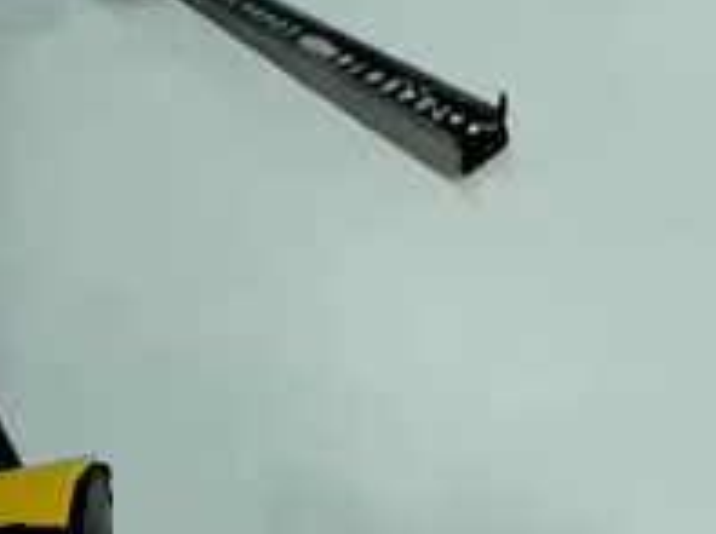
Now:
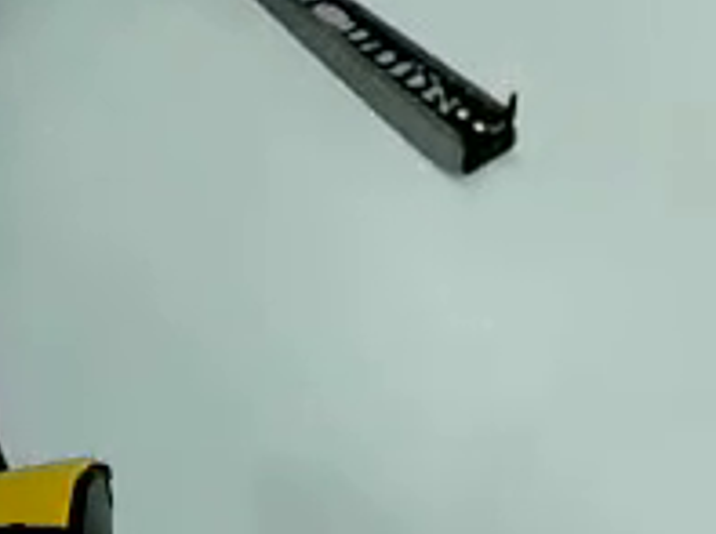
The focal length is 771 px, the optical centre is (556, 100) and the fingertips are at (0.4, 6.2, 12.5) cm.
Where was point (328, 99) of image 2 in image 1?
[319, 122]
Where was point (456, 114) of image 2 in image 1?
[449, 120]
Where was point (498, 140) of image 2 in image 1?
[492, 141]
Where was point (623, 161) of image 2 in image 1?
[611, 153]
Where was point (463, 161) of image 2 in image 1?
[460, 164]
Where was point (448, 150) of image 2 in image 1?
[445, 154]
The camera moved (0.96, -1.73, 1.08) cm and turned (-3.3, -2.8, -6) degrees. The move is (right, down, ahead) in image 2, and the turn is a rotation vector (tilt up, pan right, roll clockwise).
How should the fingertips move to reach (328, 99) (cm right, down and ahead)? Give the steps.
Match in image 1: (319, 122)
Lens distortion: small
Corrected for the turn = (319, 122) rotated by (3.3, 2.8, 6) degrees = (361, 55)
Parallax in y = 55 - 99 = -44 px
Pixels from centre = 55 - 100 = -45 px
Depth = (focal length * move down - pixels from centre * move ahead) / parallax = (771 * (-1.73) - (-45) * 1.08) / (-44) = (-1333.83 - (-48.6)) / (-44) = -1285.23 / (-44) = 29.2 cm
Right of the camera ~ -8.9 cm
Down from the camera ~ 0.0 cm
From the fingertips = (right, down, depth) - fingertips = (-8.9, 0.0, 29.2) - (0.4, 6.2, 12.5) = (-9.3, -6.2, 16.7) cm
Is that point where the fingertips would close? no
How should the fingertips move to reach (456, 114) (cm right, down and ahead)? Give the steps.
Match in image 1: (449, 120)
Lens distortion: small
Corrected for the turn = (449, 120) rotated by (3.3, 2.8, 6) degrees = (488, 66)
Parallax in y = 66 - 114 = -48 px
Pixels from centre = 66 - 100 = -34 px
Depth = (focal length * move down - pixels from centre * move ahead) / parallax = (771 * (-1.73) - (-34) * 1.08) / (-48) = (-1333.83 - (-36.72)) / (-48) = -1297.11 / (-48) = 27.0 cm
Right of the camera = (x - centre x) * depth / focal length = (456 - 556) * 27.0 / 771 = -3.5 cm
Down from the camera = (y - centre y) * depth / focal length = (114 - 100) * 27.0 / 771 = 0.5 cm
From the fingertips = (right, down, depth) - fingertips = (-3.5, 0.5, 27.0) - (0.4, 6.2, 12.5) = (-3.9, -5.7, 14.5) cm
Is that point where the fingertips would close? no
